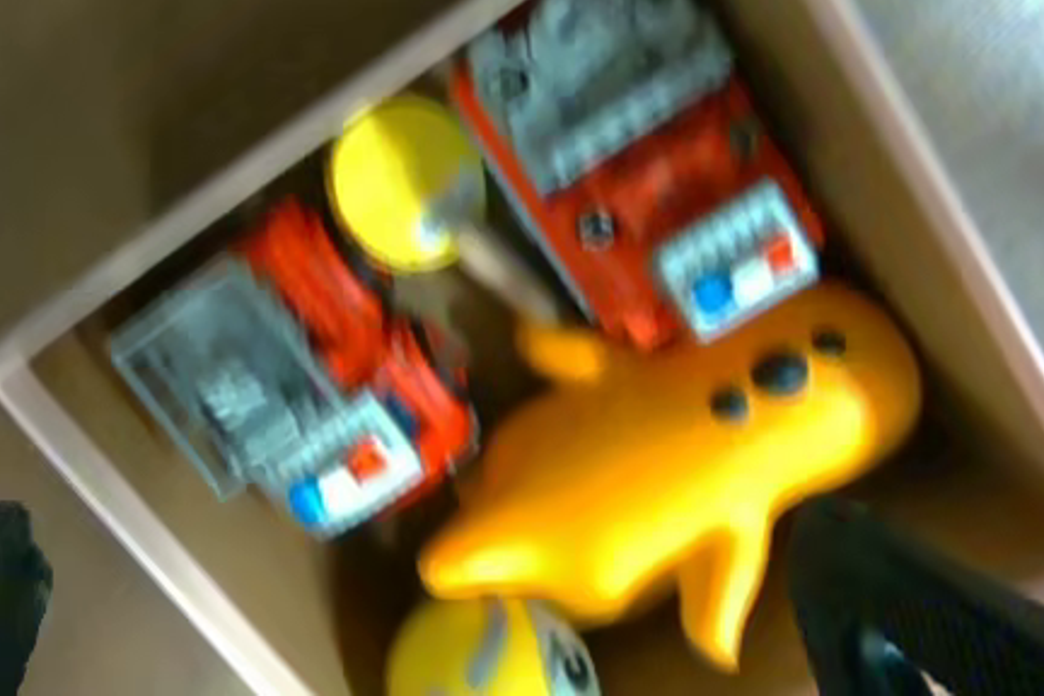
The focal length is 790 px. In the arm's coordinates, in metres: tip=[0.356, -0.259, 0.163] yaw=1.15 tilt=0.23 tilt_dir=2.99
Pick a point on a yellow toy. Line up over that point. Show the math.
Yellow toy: at (486, 646)
Going straight down, the gripper lands at: (451, 262)
Gap right in the image ≈ 0.014 m
Gap up in the image ≈ -0.095 m
Image right, in the arm's axes = (cos(yaw), sin(yaw)) = (cos(1.15), sin(1.15)) = (0.408, 0.913)
Image up, in the arm's axes = (-sin(yaw), cos(yaw)) = (-0.913, 0.408)
Move = gap right × image right + gap up × image up = 0.014 × (0.408, 0.913) + (-0.095) × (-0.913, 0.408) = (0.092, -0.026) m
Goal = tip + move = (0.356, -0.259) + (0.092, -0.026) = (0.448, -0.285) m
Distance to move = √(0.092² + (-0.026)²) = 0.096 m
Lined up before the move (within 0.02 m)? 0.096 ≥ 0.02, so no
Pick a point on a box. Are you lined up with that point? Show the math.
Box: at (996, 489)
Going straight down, the gripper lands at: (451, 262)
Gap right in the image ≈ 0.145 m
Gap up in the image ≈ -0.047 m
Image right, in the arm's axes = (cos(yaw), sin(yaw)) = (cos(1.15), sin(1.15)) = (0.408, 0.913)
Image up, in the arm's axes = (-sin(yaw), cos(yaw)) = (-0.913, 0.408)
Move = gap right × image right + gap up × image up = 0.145 × (0.408, 0.913) + (-0.047) × (-0.913, 0.408) = (0.102, 0.113) m
Goal = tip + move = (0.356, -0.259) + (0.102, 0.113) = (0.458, -0.146) m
Distance to move = √(0.102² + 0.113²) = 0.152 m
Lined up (within 0.02 m)? 0.152 ≥ 0.02, so no
